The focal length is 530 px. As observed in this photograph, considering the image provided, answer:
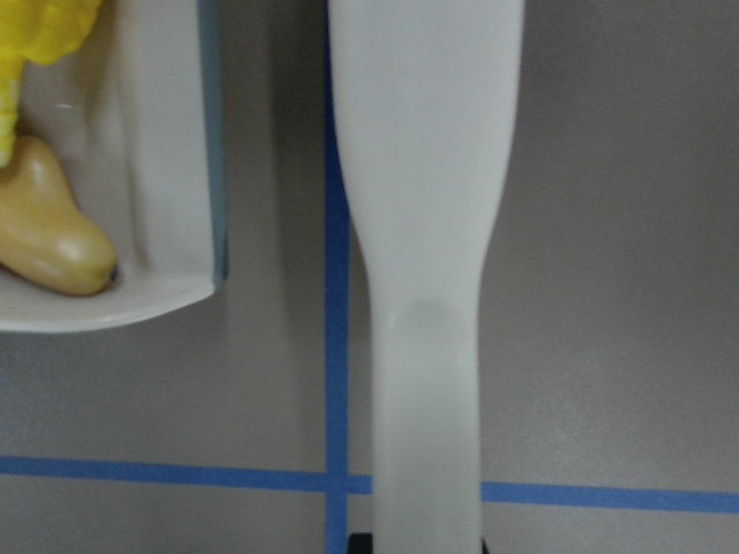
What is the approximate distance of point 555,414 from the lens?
0.750 feet

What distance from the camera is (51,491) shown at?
25.8 centimetres

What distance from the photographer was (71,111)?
0.177 metres

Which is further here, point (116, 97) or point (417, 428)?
point (116, 97)

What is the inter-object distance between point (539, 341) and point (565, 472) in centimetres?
6.3

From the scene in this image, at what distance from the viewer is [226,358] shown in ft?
0.767

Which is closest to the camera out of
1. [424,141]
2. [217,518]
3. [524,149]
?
[424,141]

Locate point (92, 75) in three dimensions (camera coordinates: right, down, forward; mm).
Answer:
(-90, -65, 173)

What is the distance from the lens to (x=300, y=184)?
212 millimetres

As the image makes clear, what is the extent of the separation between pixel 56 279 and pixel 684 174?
8.73 inches

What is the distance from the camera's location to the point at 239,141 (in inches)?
8.25

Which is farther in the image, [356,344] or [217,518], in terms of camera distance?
[217,518]

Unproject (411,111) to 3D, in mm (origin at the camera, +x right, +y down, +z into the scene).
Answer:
(9, -36, 119)

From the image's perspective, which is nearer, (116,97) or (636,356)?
(116,97)

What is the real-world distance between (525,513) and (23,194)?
0.234 metres

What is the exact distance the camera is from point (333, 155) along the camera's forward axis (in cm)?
20.9

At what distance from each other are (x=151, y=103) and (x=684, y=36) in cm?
18.4

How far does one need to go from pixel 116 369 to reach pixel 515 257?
0.181 metres

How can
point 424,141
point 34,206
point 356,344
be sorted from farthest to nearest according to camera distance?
1. point 356,344
2. point 34,206
3. point 424,141

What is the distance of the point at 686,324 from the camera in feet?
0.705

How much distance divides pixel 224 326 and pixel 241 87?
9.8 centimetres

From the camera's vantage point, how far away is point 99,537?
263mm

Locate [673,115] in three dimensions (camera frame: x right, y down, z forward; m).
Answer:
(0.111, -0.059, 0.196)
